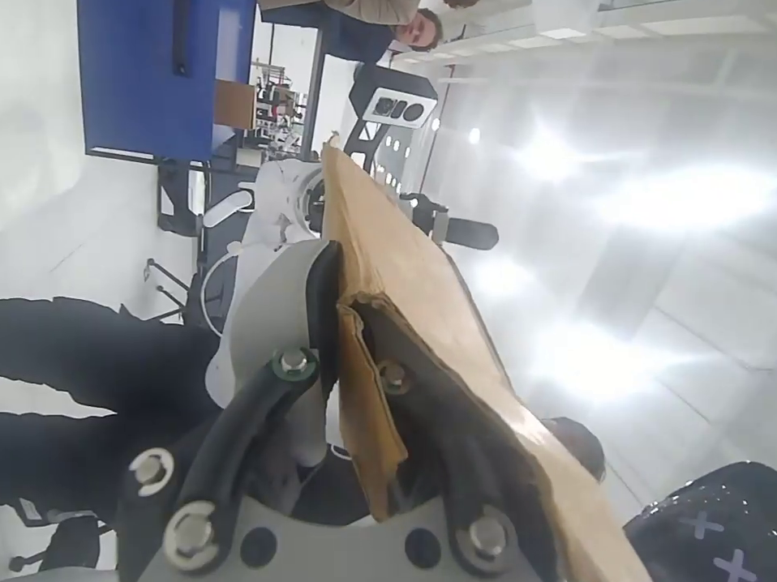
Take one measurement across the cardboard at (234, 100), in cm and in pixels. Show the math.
True span ~ 8.2 cm
Edges: (234, 127), (235, 82)
Apparent span = sqrt((235 - 234)**2 + (127 - 82)**2) = 45 px
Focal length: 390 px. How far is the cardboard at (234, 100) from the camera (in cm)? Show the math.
Distance = focal length * true span / apparent span = 390 * 8.2 / 45 = 71.1 cm
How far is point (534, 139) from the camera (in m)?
5.878
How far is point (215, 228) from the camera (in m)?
3.688
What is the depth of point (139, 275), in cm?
288.9
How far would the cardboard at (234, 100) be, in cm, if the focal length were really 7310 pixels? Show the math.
Distance = focal length * true span / apparent span = 7310 * 8.2 / 45 = 1332.0 cm
